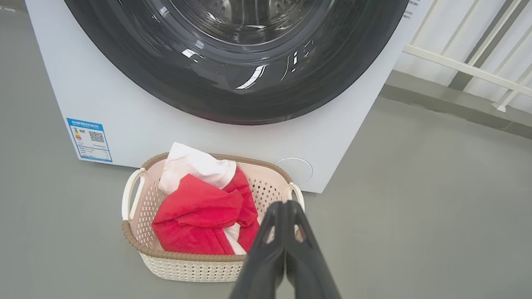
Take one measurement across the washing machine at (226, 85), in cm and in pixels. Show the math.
Physical size ≈ 62.4 cm
Edges: (52, 85), (381, 85)
Size in the image = 381 - 52 = 329 px
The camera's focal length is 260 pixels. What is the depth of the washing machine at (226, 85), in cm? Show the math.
Distance = focal length · physical size / size in the image = 260 · 62.4 / 329 = 49.3 cm
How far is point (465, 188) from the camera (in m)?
1.015
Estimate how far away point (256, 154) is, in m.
0.618
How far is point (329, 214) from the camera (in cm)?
73.1
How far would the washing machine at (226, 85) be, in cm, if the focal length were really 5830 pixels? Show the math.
Distance = focal length · physical size / size in the image = 5830 · 62.4 / 329 = 1105.8 cm
